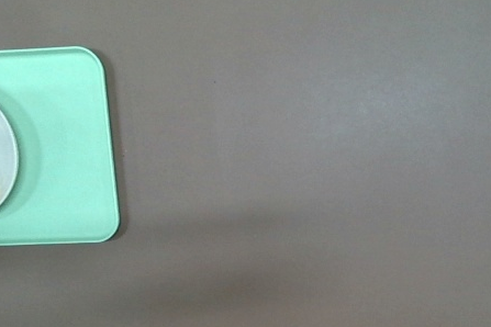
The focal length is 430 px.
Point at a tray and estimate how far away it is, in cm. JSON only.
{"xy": [49, 92], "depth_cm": 57.7}
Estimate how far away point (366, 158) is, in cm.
57.6
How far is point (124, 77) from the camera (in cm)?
57.2
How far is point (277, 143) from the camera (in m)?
0.578
